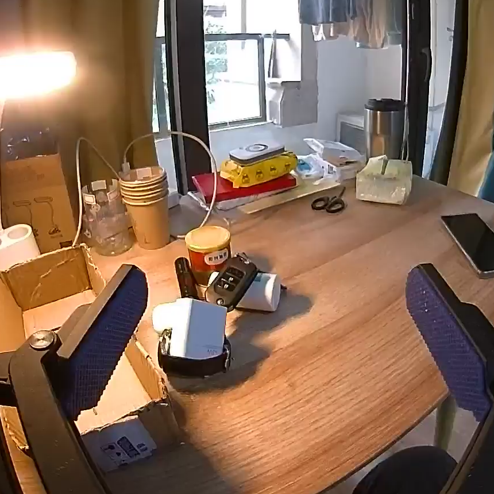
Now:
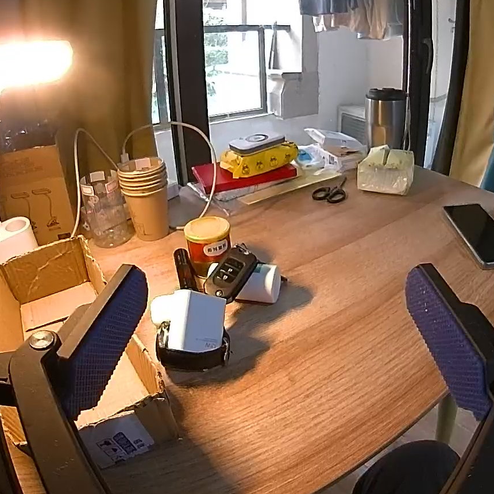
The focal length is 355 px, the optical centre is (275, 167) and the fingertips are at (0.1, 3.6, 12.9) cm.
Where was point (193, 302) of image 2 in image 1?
[194, 310]
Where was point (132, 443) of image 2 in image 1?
[135, 447]
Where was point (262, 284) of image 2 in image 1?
[262, 292]
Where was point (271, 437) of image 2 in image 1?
[272, 442]
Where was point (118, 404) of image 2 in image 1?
[121, 408]
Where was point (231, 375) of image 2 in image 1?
[232, 381]
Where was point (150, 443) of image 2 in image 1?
[153, 447]
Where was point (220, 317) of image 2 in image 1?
[222, 324]
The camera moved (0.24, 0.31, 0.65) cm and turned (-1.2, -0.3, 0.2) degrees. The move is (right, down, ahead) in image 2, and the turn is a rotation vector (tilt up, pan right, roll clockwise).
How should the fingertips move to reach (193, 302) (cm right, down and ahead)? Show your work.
Match in image 1: (194, 310)
Lens distortion: too large to triangulate
Estimated depth ≈ 28.8 cm
Right of the camera ≈ -7.2 cm
Down from the camera ≈ 11.8 cm
From the fingertips = (right, down, depth) - fingertips = (-7.2, 11.8, 28.8) - (0.1, 3.6, 12.9) = (-7.3, 8.2, 15.9) cm
Is that point where the fingertips would close? no
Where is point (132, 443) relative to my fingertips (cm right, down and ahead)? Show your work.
Match in image 1: (135, 447)
Lens distortion: too large to triangulate
Estimated depth ≈ 18.1 cm
Right of the camera ≈ -10.3 cm
Down from the camera ≈ 19.8 cm
From the fingertips = (right, down, depth) - fingertips = (-10.3, 19.8, 18.1) - (0.1, 3.6, 12.9) = (-10.4, 16.2, 5.2) cm
Is that point where the fingertips would close? no
